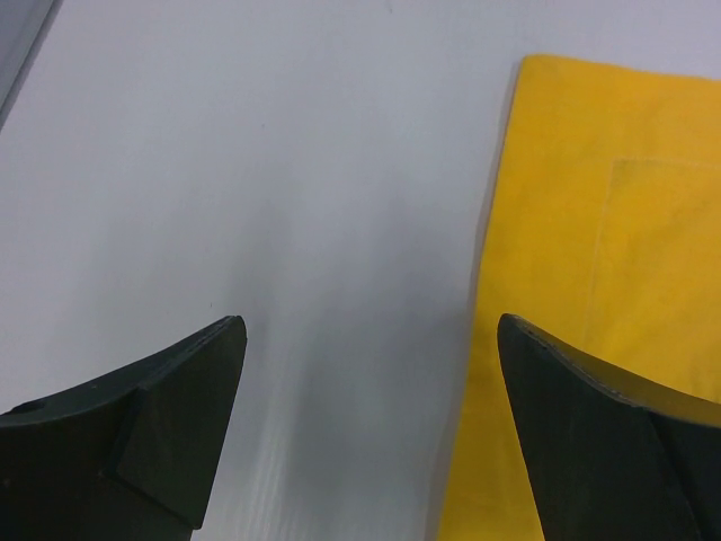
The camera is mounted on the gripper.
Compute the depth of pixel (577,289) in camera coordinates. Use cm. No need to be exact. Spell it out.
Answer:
seventeen centimetres
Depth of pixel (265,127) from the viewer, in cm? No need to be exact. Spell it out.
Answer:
twenty centimetres
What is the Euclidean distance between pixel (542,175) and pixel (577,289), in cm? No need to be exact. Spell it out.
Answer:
five centimetres
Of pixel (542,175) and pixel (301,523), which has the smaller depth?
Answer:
pixel (301,523)
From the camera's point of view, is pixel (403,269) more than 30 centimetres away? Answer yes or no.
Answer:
no
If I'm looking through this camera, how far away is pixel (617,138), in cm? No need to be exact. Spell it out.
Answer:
eighteen centimetres
